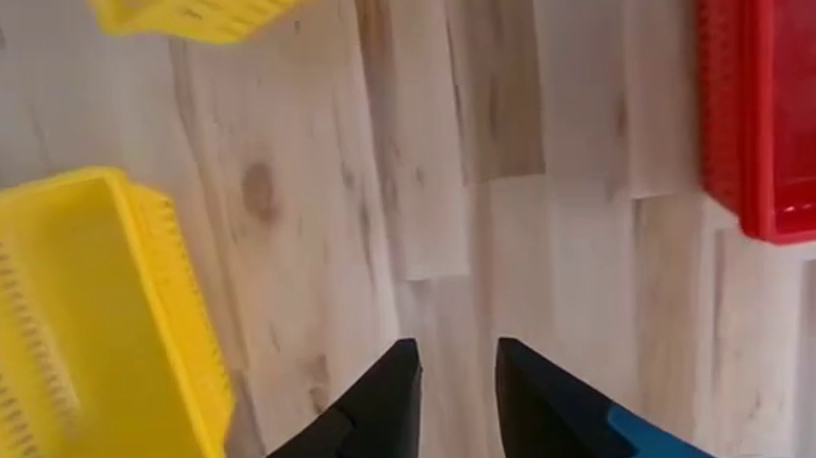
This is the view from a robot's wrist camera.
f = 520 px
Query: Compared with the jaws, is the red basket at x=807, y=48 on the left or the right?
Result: right
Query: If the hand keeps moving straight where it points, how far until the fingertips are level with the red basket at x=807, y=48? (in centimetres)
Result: 18.0
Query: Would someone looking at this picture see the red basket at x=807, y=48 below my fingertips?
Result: no
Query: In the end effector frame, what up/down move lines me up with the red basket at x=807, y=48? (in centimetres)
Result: up 7.0
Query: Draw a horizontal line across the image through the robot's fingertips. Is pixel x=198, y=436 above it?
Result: no
